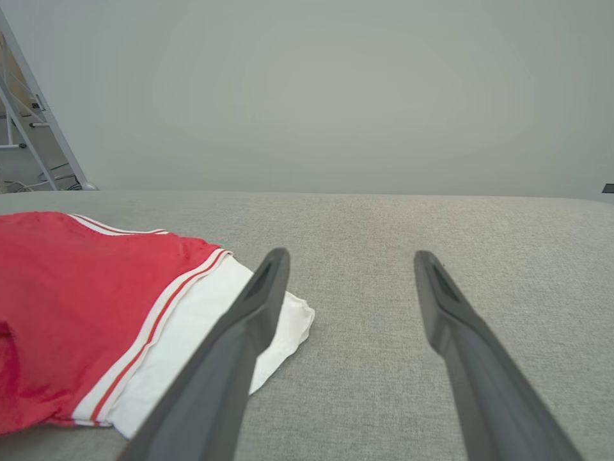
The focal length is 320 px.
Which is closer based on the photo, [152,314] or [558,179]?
[152,314]

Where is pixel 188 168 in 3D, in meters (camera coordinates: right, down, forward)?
(-0.260, -0.138, 0.722)

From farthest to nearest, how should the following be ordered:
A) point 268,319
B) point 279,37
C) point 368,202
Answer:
point 279,37 → point 368,202 → point 268,319

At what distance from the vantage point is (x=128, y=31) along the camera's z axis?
0.573 meters

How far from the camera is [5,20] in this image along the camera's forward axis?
0.616 meters

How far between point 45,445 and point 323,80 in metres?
0.554

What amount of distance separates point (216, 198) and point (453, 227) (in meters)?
0.302

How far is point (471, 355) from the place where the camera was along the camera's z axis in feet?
0.216

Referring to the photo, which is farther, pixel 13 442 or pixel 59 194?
pixel 59 194

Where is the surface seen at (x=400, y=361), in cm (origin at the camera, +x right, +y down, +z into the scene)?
(6.3, 8.9, 20.7)

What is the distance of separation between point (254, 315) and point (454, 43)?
0.549 meters

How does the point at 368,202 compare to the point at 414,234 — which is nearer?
the point at 414,234

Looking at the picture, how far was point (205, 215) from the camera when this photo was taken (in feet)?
1.283

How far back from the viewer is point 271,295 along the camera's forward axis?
3.54 inches

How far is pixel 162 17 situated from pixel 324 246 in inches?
20.28

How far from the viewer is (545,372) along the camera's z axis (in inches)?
7.38

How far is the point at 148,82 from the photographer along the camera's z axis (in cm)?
62.5

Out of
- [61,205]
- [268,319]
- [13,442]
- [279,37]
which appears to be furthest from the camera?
[279,37]

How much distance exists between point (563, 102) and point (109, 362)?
0.679m

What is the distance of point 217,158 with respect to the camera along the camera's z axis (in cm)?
68.9

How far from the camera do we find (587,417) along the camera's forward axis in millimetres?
164

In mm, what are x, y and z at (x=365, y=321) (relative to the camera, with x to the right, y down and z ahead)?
(45, 70, 235)

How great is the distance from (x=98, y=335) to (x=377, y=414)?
0.192 metres
